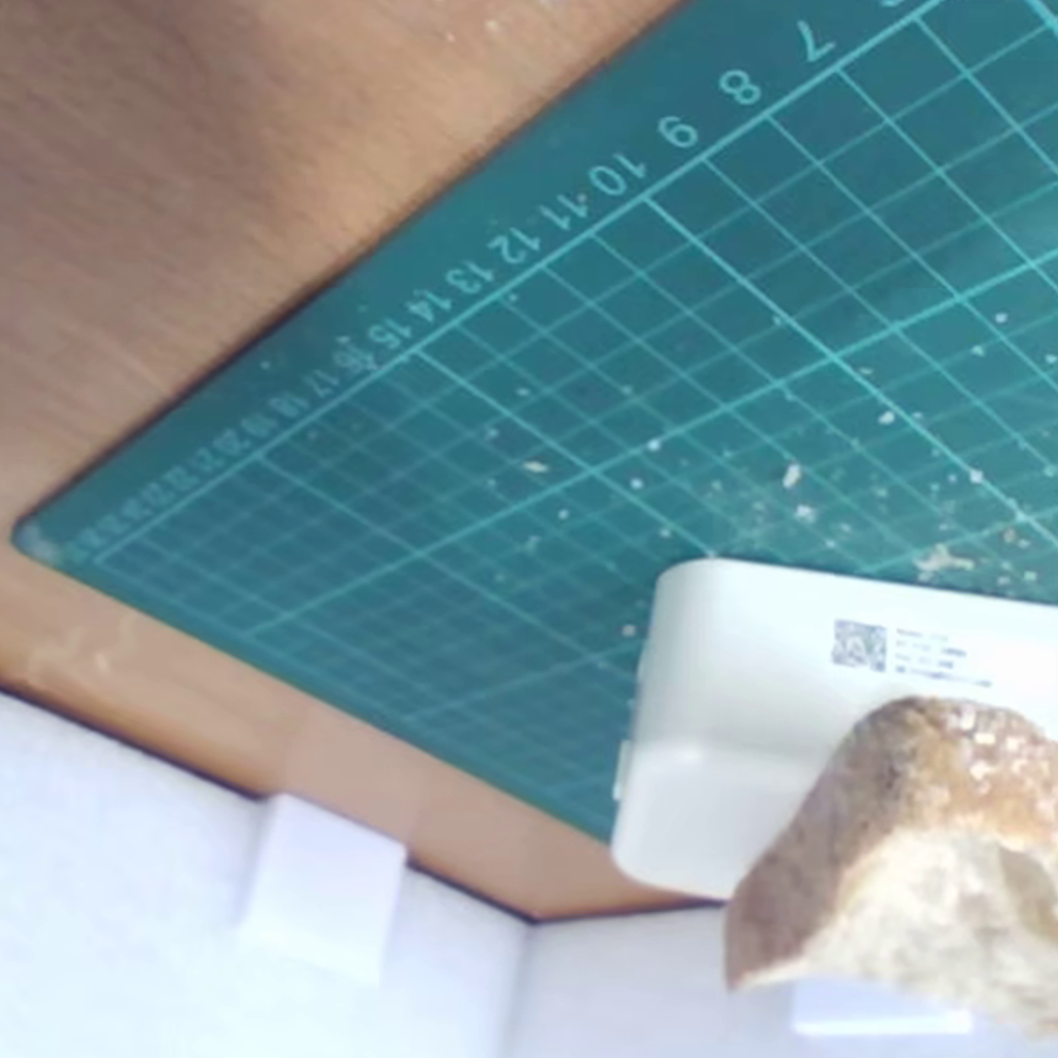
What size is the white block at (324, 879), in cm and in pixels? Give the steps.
True size ≈ 6.7 cm
Endpoints: (306, 960), (339, 816)
Apparent size = √((339 − 306)² + (960 − 816)²) = 148 px
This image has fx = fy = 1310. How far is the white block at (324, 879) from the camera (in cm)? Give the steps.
Depth = focal length × true size / apparent size = 1310 × 6.7 / 148 = 59.3 cm
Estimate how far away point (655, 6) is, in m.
0.218
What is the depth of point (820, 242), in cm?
25.2
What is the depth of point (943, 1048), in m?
0.509
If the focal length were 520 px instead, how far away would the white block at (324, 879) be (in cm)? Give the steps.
Depth = focal length × true size / apparent size = 520 × 6.7 / 148 = 23.5 cm
